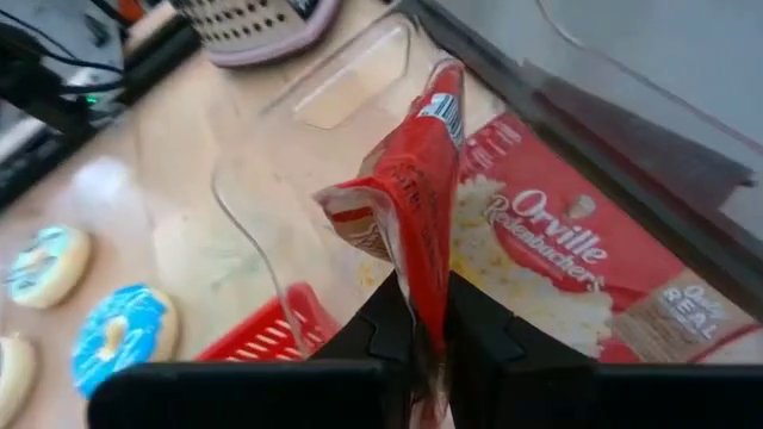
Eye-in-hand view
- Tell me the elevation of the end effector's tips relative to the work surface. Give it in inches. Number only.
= 4.3
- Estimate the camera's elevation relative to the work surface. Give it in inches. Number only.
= 8.3
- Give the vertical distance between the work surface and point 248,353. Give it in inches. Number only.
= 1.7
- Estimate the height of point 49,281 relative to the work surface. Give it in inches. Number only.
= 1.2
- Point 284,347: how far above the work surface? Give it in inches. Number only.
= 1.4
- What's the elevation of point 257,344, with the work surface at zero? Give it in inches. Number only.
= 1.7
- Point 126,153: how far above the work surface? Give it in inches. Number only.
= 0.0
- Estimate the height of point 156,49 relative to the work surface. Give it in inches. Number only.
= 0.7
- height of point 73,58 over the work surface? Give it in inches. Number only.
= 2.4
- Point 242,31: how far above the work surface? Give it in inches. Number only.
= 1.5
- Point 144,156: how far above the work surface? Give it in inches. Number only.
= 0.0
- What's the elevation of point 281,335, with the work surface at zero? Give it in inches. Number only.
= 1.6
